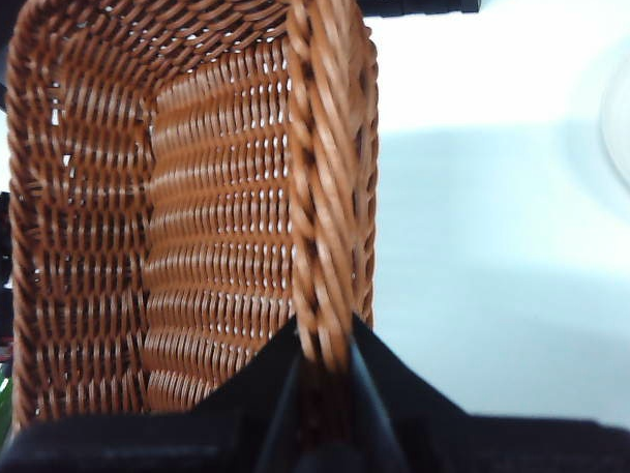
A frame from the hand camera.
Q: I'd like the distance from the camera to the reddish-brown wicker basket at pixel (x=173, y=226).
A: The distance between the lens and the reddish-brown wicker basket at pixel (x=173, y=226) is 23.6 cm.
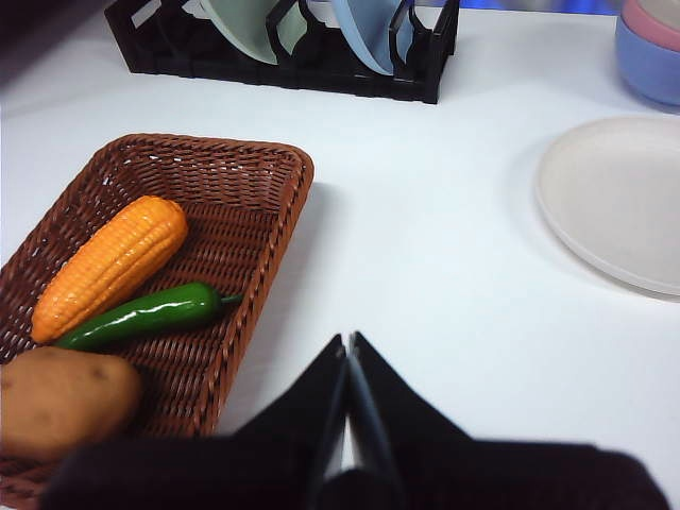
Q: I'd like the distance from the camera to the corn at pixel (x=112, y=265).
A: The distance between the lens and the corn at pixel (x=112, y=265) is 34.6 cm.
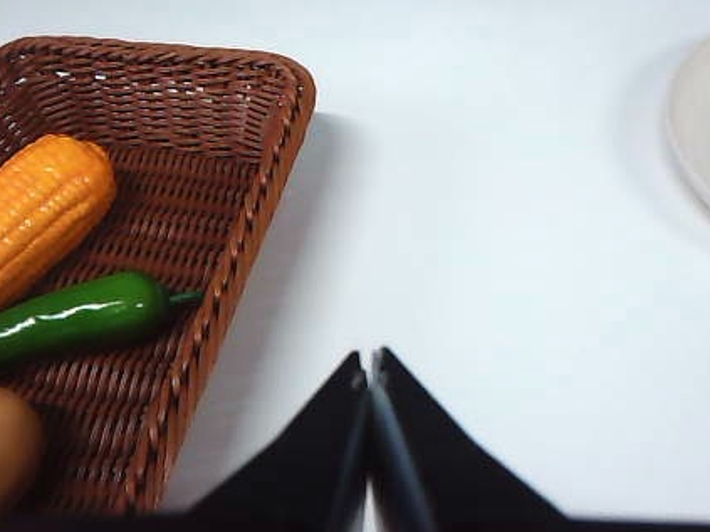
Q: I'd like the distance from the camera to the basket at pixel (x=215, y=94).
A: The distance between the lens and the basket at pixel (x=215, y=94) is 41.3 cm.
